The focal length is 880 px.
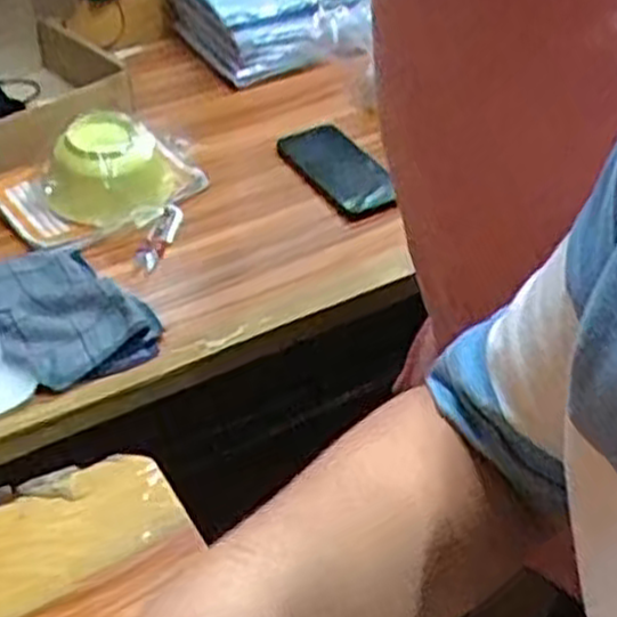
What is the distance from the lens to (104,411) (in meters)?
0.776

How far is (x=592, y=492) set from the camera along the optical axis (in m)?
0.288

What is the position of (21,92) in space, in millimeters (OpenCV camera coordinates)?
(-374, -280, 1170)

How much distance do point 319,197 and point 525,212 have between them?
0.471 meters

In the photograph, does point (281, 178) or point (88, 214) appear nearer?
point (88, 214)

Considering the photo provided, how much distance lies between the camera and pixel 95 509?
0.672m

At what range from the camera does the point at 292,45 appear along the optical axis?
1175 mm

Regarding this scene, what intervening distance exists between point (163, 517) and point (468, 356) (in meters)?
0.345

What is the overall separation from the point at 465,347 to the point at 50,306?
0.502 meters

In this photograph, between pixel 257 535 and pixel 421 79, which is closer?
pixel 257 535

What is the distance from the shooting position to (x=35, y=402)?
753mm

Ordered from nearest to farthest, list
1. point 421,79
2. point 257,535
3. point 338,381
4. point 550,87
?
1. point 257,535
2. point 550,87
3. point 421,79
4. point 338,381

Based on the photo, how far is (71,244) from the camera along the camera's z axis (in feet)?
2.996

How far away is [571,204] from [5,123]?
677mm

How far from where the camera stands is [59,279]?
82.9 centimetres

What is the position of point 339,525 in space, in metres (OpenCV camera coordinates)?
(0.011, 0.080, 0.324)

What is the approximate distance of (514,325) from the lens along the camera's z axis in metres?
0.374

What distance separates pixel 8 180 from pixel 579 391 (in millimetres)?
805

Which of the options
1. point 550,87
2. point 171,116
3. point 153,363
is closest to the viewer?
point 550,87

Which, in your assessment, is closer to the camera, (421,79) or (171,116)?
(421,79)

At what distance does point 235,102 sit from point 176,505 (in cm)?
63.4

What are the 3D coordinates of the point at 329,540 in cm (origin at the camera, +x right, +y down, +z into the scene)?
(0.7, 8.2, 31.3)

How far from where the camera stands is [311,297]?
2.806 ft
